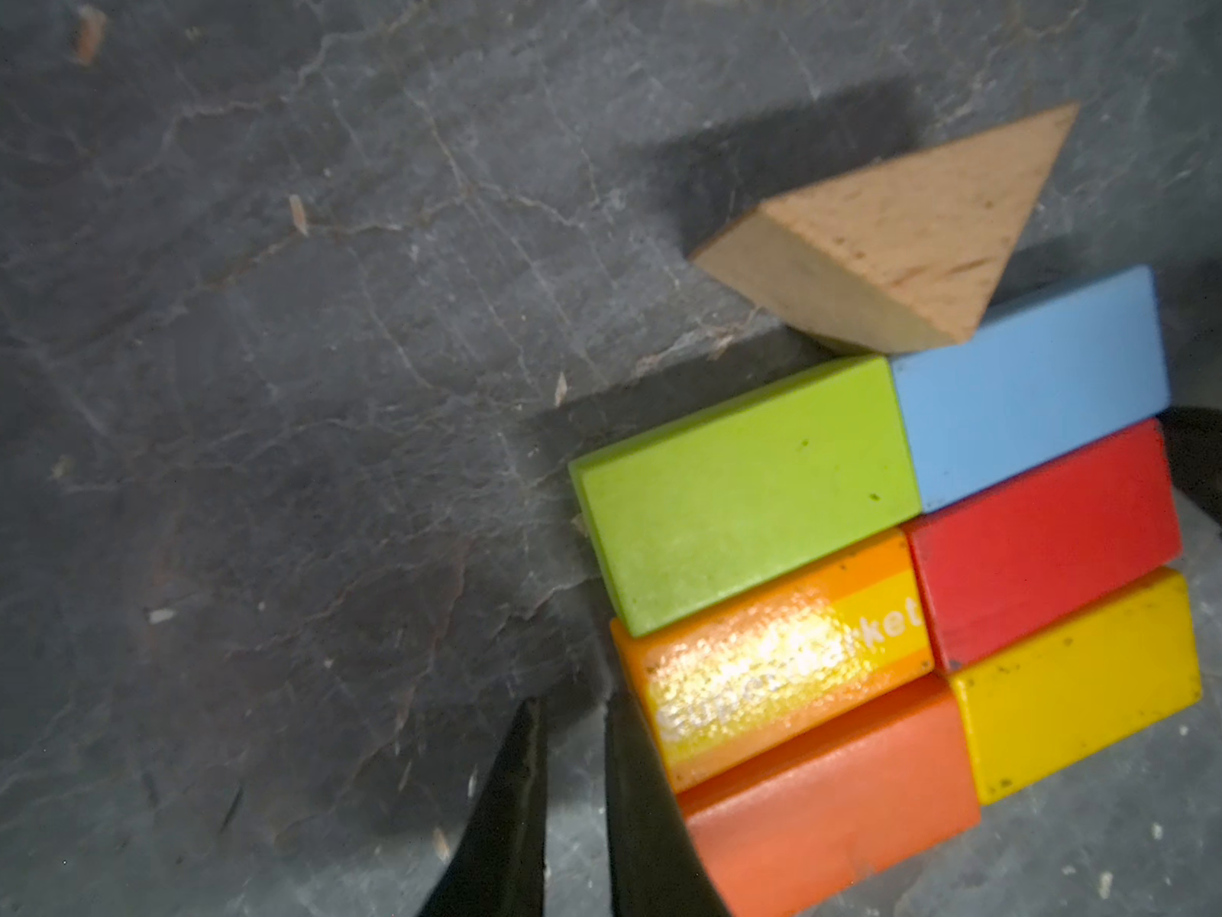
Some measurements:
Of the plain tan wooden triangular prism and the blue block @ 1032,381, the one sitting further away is the blue block.
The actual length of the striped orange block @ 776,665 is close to 57 mm.
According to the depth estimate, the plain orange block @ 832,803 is 99 mm from the camera.
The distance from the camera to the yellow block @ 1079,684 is 108 mm.
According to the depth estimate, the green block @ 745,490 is 92 mm from the camera.
